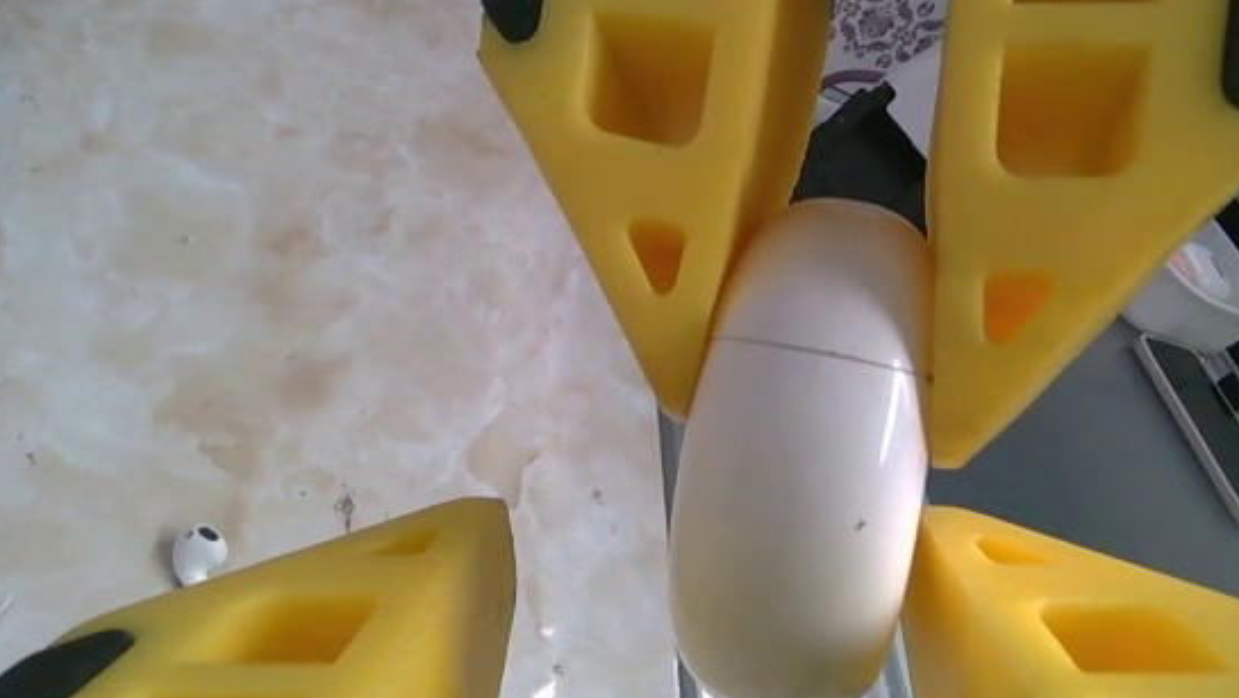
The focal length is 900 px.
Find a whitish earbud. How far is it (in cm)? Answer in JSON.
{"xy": [198, 553], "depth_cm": 26.8}
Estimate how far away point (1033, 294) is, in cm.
7.1
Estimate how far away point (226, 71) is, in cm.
42.3
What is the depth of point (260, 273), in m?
0.357
